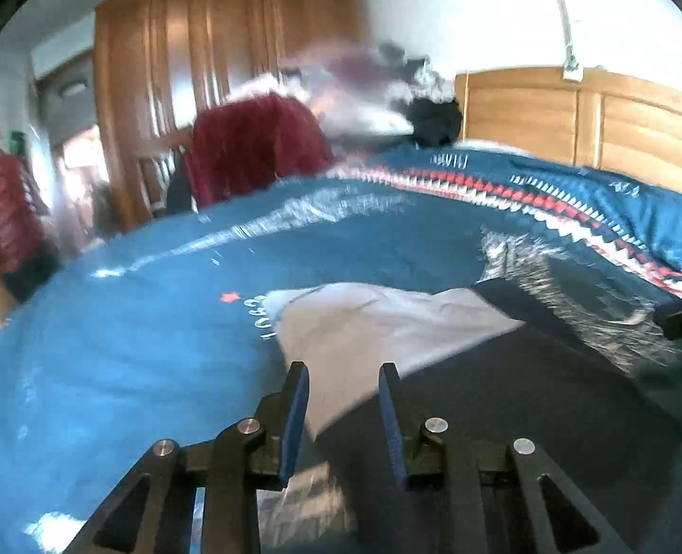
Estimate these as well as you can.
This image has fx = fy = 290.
[request] In terms of depth, which comes first from the camera: the spot at pixel (x=468, y=122) or the spot at pixel (x=425, y=217)? Format: JSON
[reply] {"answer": "spot at pixel (x=425, y=217)"}
[request] What is the depth value of the spot at pixel (x=415, y=511)? Use cm. Format: JSON
[reply] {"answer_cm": 11.9}
[request] Next: the spot at pixel (x=382, y=163) or the spot at pixel (x=567, y=449), which is closer to the camera? Format: JSON
[reply] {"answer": "spot at pixel (x=567, y=449)"}
[request] Which is further into the scene, the spot at pixel (x=106, y=278) or the spot at pixel (x=219, y=100)? Format: JSON
[reply] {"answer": "spot at pixel (x=219, y=100)"}
[request] Report the point-to-point distance between the spot at pixel (x=415, y=511) and the spot at pixel (x=567, y=449). Use cm. Format: JSON
[reply] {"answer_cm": 11.5}
